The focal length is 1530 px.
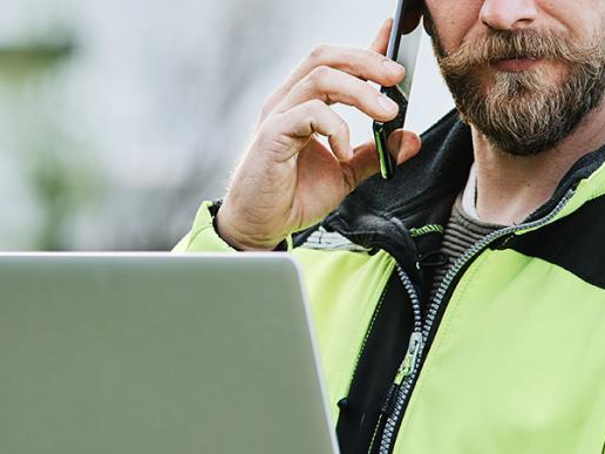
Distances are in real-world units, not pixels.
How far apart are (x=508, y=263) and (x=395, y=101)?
0.65 feet

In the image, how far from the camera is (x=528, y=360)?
1.21 meters

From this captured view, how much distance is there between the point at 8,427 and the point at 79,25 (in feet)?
37.9

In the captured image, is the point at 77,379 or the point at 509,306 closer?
the point at 77,379

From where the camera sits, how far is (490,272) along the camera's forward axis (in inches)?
51.2

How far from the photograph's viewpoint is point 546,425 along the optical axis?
117 cm

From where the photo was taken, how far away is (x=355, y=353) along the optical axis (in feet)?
4.64

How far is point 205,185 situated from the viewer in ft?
37.0

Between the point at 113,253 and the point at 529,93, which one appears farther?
the point at 529,93

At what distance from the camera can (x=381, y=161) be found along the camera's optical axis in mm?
1413

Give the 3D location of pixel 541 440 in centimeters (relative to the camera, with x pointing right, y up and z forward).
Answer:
(18, -16, 117)

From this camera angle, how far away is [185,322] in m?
0.91

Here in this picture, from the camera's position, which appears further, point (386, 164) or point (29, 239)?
point (29, 239)

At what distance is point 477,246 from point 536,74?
0.53ft

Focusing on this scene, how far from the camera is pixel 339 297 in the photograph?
1503 millimetres

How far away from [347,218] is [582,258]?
0.36 meters

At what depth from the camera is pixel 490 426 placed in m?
1.20

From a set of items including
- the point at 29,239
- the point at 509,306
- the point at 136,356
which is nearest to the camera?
the point at 136,356

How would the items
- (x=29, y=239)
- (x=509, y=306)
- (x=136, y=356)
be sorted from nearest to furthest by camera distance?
(x=136, y=356) → (x=509, y=306) → (x=29, y=239)

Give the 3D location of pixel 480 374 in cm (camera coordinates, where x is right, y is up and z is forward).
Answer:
(14, -12, 123)

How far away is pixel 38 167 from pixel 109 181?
0.59m

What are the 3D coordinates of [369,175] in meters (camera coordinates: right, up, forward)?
(0.07, 0.05, 1.53)

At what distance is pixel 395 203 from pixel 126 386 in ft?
2.07
